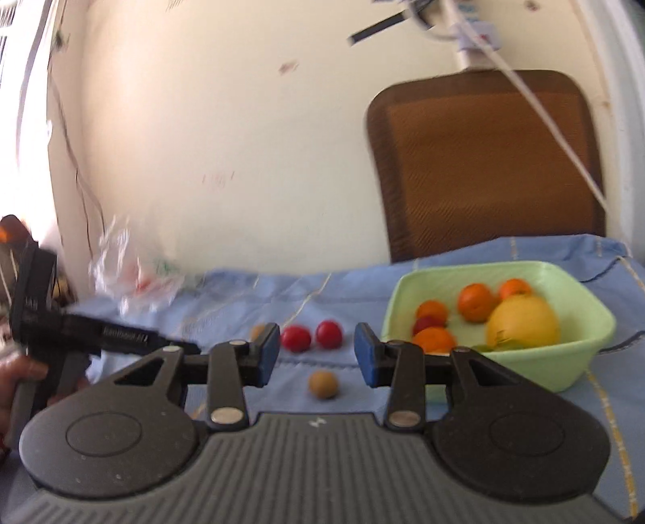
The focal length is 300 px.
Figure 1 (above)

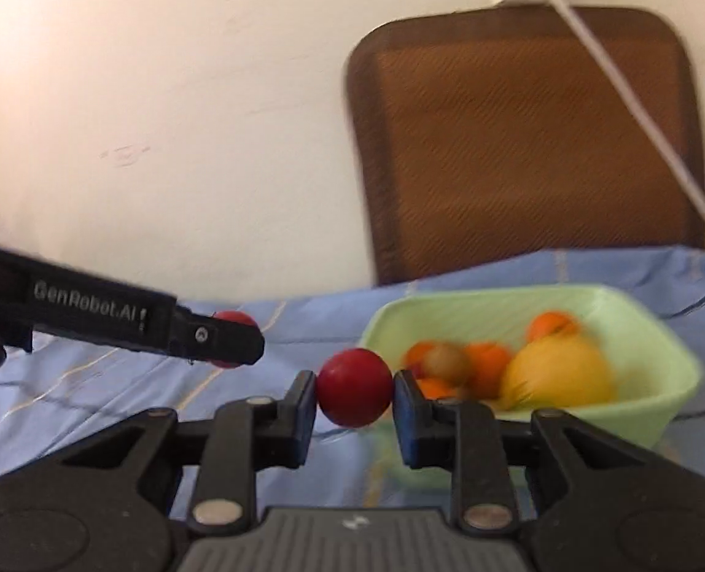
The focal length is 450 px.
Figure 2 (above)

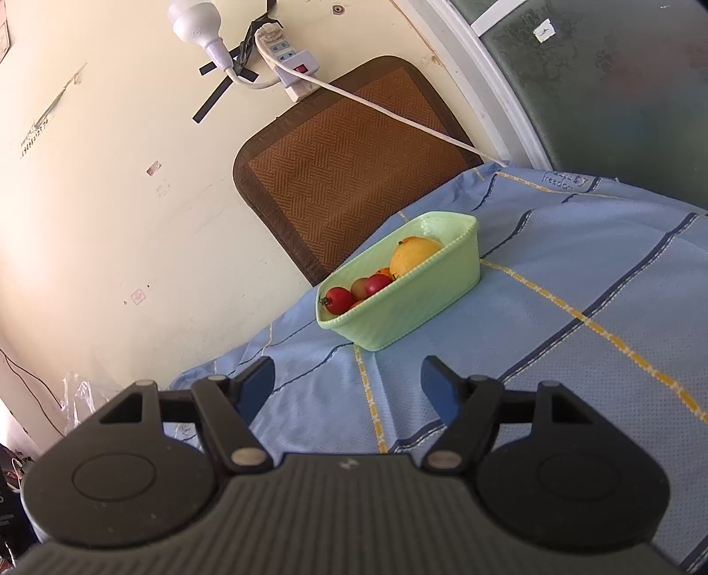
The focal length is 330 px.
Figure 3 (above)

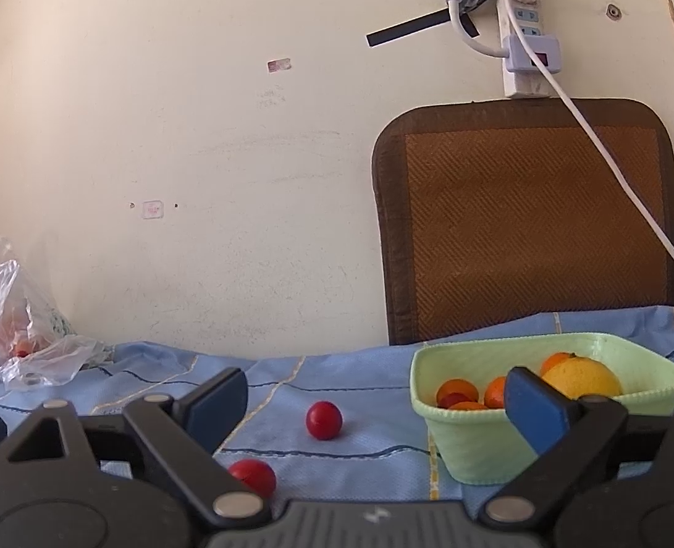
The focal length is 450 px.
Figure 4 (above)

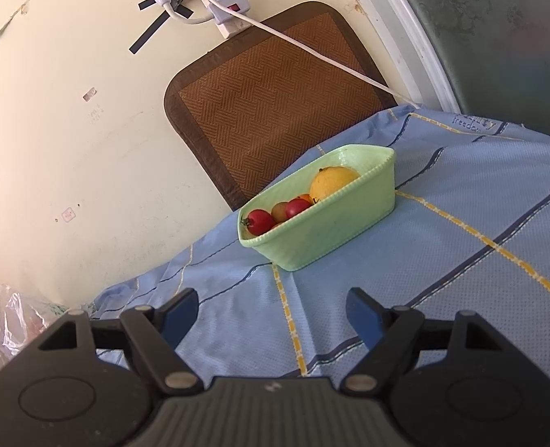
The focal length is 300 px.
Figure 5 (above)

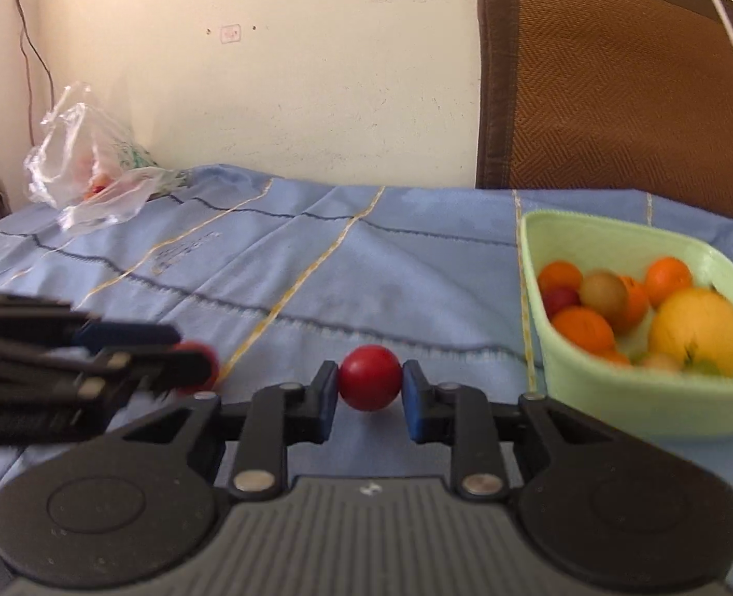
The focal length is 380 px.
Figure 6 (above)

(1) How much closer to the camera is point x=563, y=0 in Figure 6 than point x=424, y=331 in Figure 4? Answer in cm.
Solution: 28.4
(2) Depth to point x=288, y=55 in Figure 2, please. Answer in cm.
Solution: 46.4
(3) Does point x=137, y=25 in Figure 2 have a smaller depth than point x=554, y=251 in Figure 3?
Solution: no
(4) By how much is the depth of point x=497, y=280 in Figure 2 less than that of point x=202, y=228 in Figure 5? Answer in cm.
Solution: 15.2
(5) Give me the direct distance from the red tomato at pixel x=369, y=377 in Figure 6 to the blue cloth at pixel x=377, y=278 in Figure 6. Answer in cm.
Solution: 14.7
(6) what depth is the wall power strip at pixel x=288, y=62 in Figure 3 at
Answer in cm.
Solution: 42.3
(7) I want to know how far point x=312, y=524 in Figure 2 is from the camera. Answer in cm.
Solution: 5.6
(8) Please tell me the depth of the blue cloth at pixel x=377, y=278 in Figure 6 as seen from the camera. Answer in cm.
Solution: 27.5
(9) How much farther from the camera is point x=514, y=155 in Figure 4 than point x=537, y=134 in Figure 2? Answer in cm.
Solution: 7.2
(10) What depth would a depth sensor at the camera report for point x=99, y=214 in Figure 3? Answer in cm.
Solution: 52.0
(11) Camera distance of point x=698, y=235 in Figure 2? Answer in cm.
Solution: 40.0
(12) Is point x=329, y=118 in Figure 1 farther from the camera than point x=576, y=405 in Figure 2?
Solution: yes
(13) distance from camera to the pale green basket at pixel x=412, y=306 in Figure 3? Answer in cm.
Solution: 28.1
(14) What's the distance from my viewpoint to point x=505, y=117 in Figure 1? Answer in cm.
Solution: 33.4
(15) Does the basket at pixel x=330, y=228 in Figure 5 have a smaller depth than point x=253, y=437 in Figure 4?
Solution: yes
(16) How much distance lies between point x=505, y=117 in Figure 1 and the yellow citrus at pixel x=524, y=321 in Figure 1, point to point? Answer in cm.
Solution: 32.7
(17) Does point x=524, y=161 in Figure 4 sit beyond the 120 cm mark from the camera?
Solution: no
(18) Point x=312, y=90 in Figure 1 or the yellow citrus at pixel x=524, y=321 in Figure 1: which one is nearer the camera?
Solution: yellow citrus at pixel x=524, y=321 in Figure 1
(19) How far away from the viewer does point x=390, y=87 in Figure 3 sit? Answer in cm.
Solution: 49.3
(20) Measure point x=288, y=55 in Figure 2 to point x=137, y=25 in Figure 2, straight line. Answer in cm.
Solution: 23.1
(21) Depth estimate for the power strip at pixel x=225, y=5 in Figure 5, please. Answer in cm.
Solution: 40.9
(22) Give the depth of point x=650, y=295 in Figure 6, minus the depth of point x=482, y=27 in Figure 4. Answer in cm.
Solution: -28.4
